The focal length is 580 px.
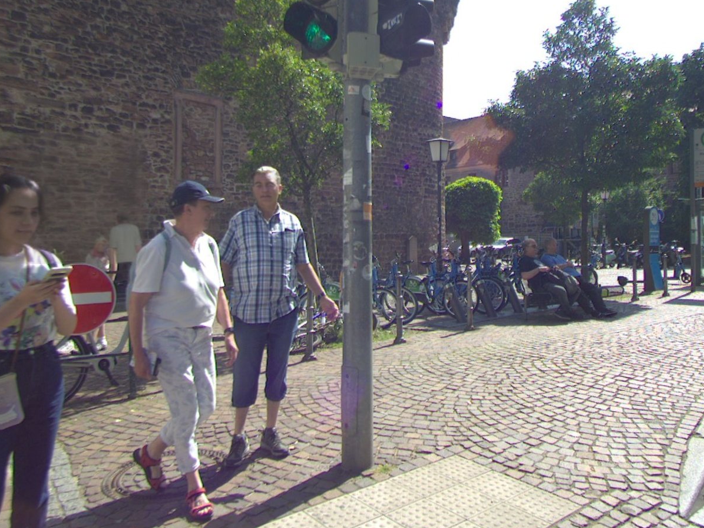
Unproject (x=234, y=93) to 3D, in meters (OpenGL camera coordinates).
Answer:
(-1.59, 2.24, -7.90)

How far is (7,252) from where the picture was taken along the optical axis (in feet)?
7.53

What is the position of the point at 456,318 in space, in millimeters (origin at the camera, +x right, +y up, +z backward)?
(1700, -842, -9494)

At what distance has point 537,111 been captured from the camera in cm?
1236

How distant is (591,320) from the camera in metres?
8.97

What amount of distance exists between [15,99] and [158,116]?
3193 millimetres

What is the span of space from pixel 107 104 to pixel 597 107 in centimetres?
1109

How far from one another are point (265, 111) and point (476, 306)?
4754mm

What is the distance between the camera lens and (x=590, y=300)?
30.6 ft

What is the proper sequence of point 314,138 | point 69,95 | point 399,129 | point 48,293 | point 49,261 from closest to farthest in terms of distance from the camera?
1. point 48,293
2. point 49,261
3. point 314,138
4. point 69,95
5. point 399,129

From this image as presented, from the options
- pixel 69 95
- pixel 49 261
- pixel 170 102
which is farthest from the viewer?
pixel 170 102

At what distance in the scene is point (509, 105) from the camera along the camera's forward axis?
44.4 feet

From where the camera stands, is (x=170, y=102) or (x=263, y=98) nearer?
(x=263, y=98)

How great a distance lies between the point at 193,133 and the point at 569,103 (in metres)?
9.29

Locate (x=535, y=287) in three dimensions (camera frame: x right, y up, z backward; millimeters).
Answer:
(3024, -370, -9575)

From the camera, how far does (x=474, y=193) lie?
35.6 m

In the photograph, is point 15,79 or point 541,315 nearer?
point 541,315

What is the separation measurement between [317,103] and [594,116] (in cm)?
713

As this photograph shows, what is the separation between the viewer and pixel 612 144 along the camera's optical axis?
40.9 ft

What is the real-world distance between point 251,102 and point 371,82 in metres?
3.82

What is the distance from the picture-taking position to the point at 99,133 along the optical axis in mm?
13485

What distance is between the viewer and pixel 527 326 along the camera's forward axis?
8.49 m

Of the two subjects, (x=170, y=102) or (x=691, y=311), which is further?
(x=170, y=102)
